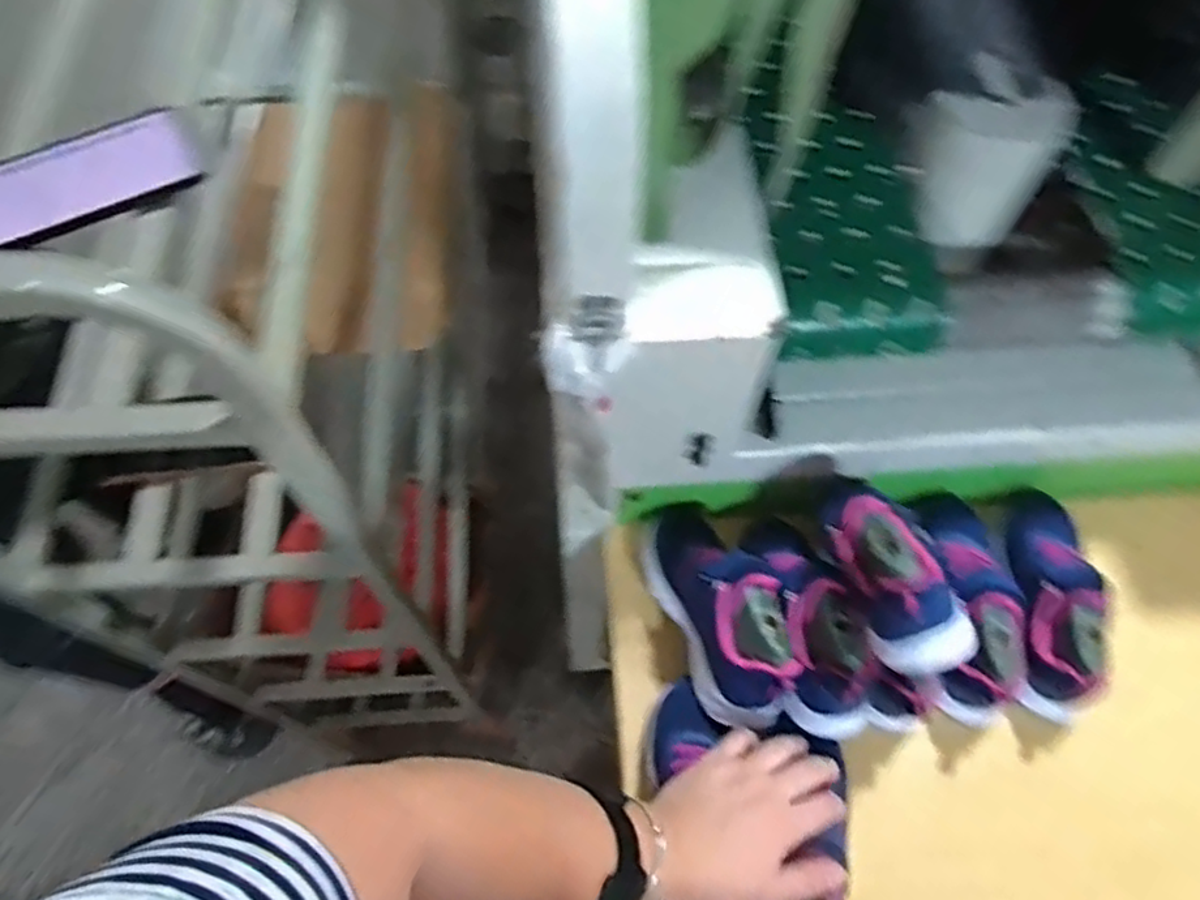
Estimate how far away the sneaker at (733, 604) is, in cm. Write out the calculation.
Opposite edges: (681, 504), (774, 723)
Actual span across the view ≈ 19.7 cm
Span in pixels = √((774 - 681)² + (723 - 504)²) = 238 px
Focal length ≈ 800 px
Distance from the camera = focal length · actual span / span in pixels = 800 · 19.7 / 238 = 66.2 cm
